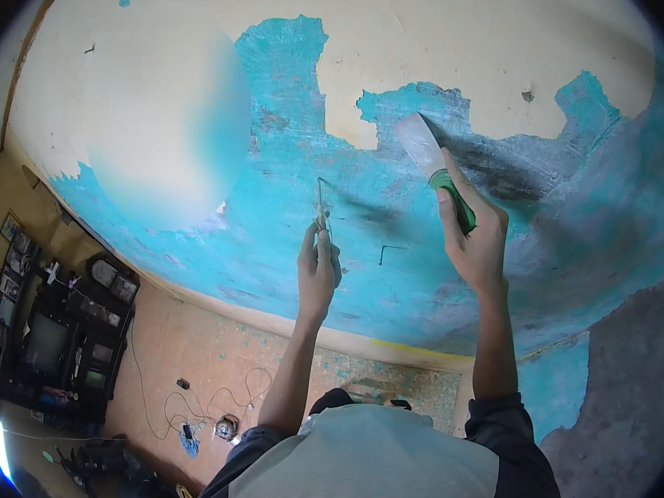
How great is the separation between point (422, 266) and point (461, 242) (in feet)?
1.046

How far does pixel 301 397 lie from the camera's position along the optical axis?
0.378 m

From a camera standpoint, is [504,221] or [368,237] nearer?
[504,221]

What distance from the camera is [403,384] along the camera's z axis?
1850 mm

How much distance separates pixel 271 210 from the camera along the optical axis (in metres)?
0.533

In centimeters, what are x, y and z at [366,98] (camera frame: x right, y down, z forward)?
(4.1, -18.0, 26.4)

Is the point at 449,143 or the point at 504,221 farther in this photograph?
the point at 449,143

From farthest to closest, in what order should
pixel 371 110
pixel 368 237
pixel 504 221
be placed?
1. pixel 368 237
2. pixel 371 110
3. pixel 504 221

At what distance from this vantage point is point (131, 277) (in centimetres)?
229.1

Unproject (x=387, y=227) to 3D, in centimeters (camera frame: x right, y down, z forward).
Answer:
(10.5, -4.2, 47.8)

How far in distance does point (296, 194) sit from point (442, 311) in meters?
0.604

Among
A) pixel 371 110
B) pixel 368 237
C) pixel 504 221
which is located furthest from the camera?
pixel 368 237

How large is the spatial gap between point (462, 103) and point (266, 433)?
53.9cm

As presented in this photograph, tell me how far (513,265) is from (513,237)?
9.9 cm

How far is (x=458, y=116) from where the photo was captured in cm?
24.5

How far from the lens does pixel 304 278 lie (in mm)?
377

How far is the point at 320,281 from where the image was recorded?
0.366m

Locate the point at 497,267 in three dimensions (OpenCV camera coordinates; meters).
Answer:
(0.191, 0.020, 0.250)

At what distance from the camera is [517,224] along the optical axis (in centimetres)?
35.6

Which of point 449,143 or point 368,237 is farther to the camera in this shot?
point 368,237

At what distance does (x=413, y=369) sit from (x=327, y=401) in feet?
4.487

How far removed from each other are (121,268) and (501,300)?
3.467 m

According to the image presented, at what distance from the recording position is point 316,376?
1.895m
